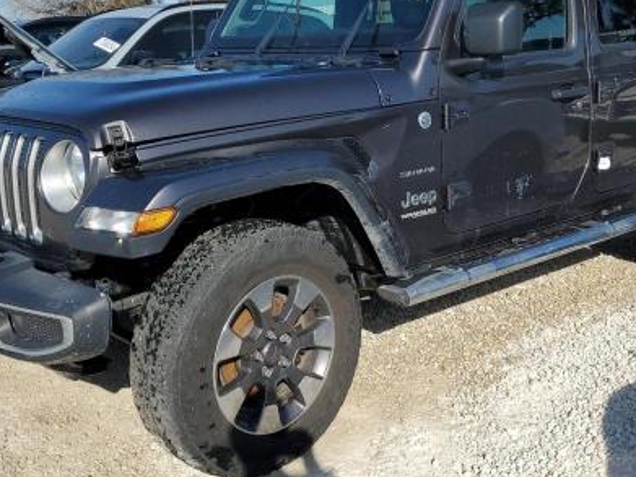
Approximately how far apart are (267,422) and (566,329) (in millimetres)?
2064

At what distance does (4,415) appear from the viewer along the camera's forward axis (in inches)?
147

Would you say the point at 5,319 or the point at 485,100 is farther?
the point at 485,100

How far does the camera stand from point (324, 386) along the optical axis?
10.8 ft

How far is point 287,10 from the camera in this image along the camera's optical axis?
4.14 m

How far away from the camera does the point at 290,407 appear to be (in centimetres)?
326

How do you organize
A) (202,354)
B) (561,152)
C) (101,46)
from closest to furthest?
(202,354) < (561,152) < (101,46)

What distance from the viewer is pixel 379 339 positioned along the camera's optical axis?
14.6ft

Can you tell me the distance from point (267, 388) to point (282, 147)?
0.91 meters

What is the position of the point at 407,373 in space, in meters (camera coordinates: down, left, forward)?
(0.65, -0.44, 4.04)

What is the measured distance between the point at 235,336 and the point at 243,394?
228mm

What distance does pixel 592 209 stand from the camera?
4.45 m

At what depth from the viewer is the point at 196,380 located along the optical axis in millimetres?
2889

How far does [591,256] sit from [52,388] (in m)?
3.67

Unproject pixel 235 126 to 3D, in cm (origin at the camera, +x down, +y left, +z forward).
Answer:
(-41, 30, 297)

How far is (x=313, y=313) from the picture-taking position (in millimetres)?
3267

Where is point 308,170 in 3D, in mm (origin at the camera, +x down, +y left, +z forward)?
(-251, 36, 3023)

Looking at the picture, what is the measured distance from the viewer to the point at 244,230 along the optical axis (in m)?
3.04

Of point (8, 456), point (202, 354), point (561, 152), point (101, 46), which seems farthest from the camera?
point (101, 46)

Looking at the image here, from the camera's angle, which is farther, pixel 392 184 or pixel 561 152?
pixel 561 152

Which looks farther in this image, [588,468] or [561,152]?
[561,152]

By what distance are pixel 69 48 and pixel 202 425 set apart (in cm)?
564

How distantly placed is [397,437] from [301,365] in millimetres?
527
